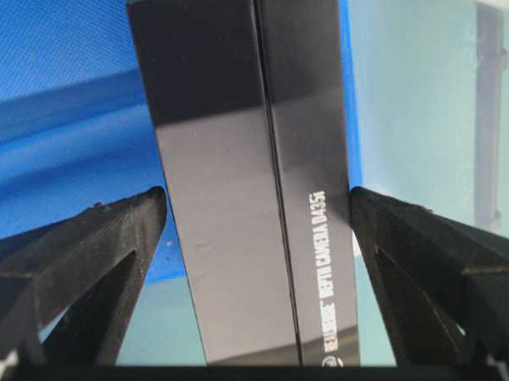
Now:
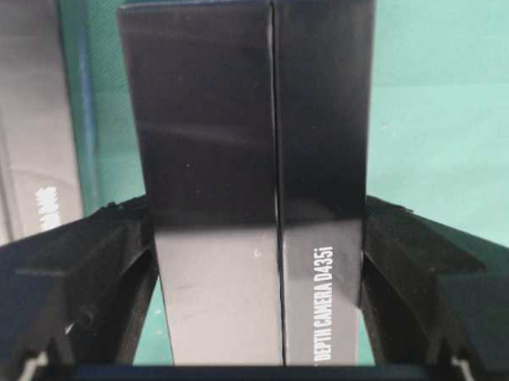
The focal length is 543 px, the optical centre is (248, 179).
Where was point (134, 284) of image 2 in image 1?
on the gripper
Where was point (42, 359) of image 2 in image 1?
on the gripper
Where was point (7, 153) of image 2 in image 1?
out of view
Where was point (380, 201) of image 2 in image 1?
on the gripper
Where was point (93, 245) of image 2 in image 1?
on the gripper
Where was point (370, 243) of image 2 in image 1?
on the gripper
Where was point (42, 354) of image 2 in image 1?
on the gripper
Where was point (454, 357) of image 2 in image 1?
on the gripper
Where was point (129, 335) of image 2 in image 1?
on the gripper
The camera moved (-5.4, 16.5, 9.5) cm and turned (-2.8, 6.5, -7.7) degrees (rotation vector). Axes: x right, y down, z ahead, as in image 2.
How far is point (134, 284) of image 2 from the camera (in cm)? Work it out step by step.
In image 1: it moves with the camera, so can't triangulate
Estimated depth ≈ 13.9 cm
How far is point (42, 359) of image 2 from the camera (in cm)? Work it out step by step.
In image 1: it moves with the camera, so can't triangulate
Estimated depth ≈ 9.0 cm
